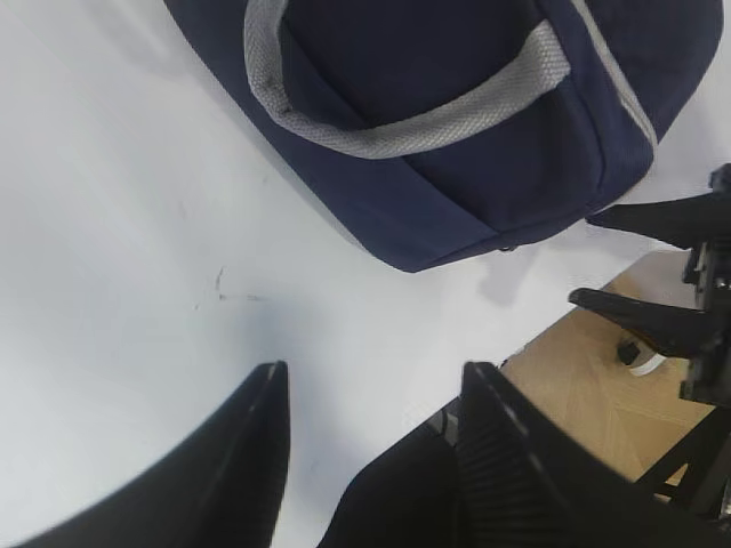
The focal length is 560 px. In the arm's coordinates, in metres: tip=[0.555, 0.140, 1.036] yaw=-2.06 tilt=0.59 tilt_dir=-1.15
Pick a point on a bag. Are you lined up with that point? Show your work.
Bag: pixel (458, 128)
Going straight down, the gripper lands at: (218, 335)
Gap right in the picture ≈ 0.066 m
Gap up in the picture ≈ 0.091 m
Picture right, in the arm's axes = (cos(yaw), sin(yaw)) = (cos(-2.06), sin(-2.06)) = (-0.470, -0.883)
Picture up, in the arm's axes = (-sin(yaw), cos(yaw)) = (0.883, -0.470)
Move = gap right × picture right + gap up × picture up = 0.066 × (-0.470, -0.883) + 0.091 × (0.883, -0.470) = (0.049, -0.101) m
Goal = tip + move = (0.555, 0.140) + (0.049, -0.101) = (0.604, 0.039) m
Length of the move = √(0.049² + (-0.101)²) = 0.112 m
Lined up (within 0.02 m)? 0.112 ≥ 0.02, so no
